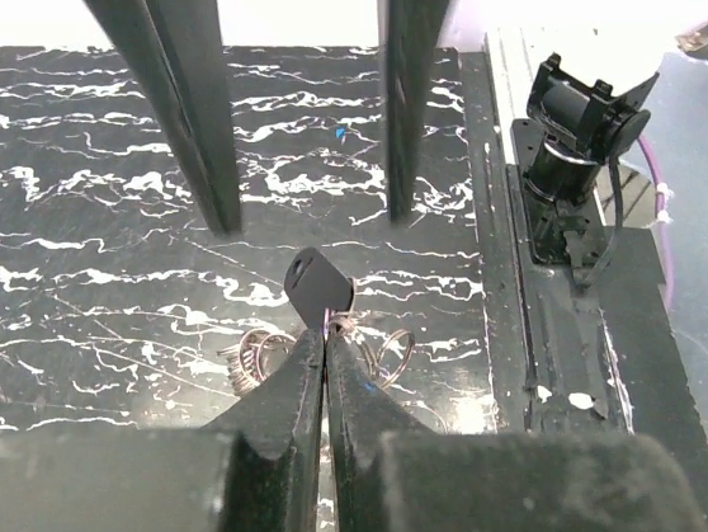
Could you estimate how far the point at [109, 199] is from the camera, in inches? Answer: 20.4in
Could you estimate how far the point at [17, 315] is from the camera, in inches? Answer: 17.2in
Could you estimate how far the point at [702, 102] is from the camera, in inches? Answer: 23.9in
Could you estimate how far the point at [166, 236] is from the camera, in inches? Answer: 19.2in
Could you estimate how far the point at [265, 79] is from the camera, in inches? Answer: 25.1in
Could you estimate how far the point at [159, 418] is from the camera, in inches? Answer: 15.0in
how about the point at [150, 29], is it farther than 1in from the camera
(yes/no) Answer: yes
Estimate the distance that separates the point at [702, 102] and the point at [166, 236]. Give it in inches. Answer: 24.8in
